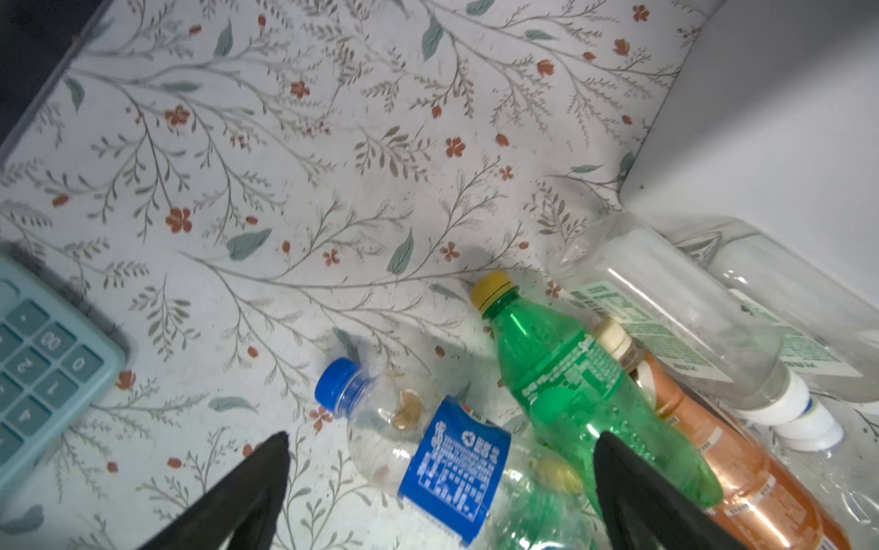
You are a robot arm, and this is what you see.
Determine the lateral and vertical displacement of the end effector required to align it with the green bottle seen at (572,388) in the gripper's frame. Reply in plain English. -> You'd move 2.8 inches right and 1.4 inches down.
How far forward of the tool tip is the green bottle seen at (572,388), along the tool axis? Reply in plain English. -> Approximately 2.3 inches.
